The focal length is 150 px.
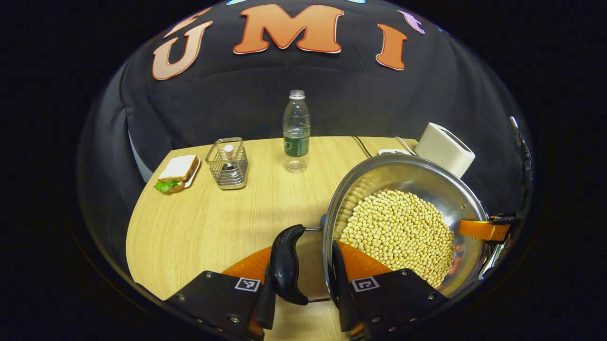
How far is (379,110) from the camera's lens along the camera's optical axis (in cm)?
46.8

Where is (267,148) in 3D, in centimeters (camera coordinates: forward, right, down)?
(45.2, -11.2, -8.6)

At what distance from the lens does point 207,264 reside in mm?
175

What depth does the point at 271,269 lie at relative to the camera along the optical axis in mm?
84

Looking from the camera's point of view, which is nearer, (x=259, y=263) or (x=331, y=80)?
(x=259, y=263)

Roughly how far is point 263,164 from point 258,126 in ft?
0.703

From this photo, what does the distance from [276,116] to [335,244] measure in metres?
0.497

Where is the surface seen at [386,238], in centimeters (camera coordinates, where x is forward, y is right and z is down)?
(14.6, 9.9, 8.9)

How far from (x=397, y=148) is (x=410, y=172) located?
37.8cm

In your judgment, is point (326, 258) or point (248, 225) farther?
point (248, 225)

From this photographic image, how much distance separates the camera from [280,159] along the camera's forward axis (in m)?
0.410

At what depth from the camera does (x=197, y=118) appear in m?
0.435

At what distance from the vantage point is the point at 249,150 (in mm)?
443

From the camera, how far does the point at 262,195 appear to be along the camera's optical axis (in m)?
0.311

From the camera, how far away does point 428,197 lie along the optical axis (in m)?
0.181

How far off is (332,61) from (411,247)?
531mm

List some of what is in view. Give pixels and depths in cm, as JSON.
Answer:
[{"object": "worktop", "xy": [204, 222], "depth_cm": 24.3}, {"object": "plate", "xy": [189, 181], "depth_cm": 31.0}]

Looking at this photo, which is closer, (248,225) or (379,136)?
(248,225)
